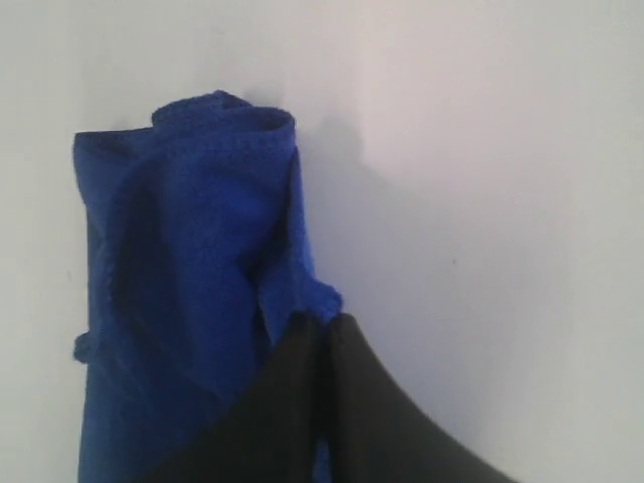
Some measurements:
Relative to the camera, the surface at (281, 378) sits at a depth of 8.6 cm.
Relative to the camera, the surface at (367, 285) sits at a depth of 19.1 cm.
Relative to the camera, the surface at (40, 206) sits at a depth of 31.1 cm.
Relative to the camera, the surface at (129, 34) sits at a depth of 26.1 cm.
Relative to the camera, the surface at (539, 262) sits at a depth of 15.9 cm.
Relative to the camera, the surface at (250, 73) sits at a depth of 21.9 cm.
